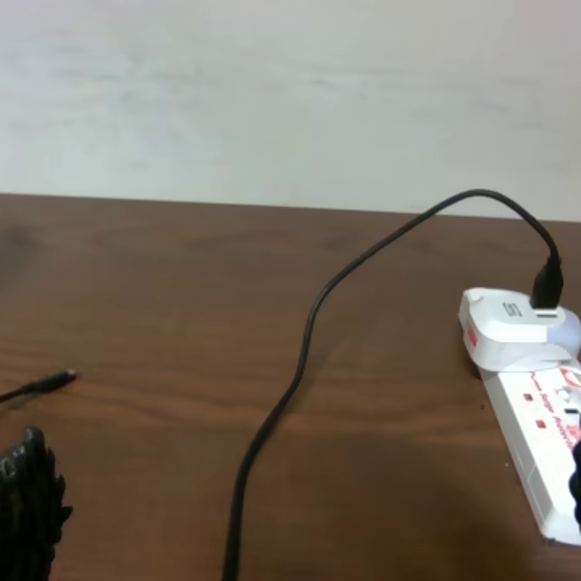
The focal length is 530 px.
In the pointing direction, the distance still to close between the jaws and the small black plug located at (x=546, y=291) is twenty-three centimetres.
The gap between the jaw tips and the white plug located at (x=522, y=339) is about twenty-seven centimetres.
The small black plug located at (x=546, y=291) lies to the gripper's right.
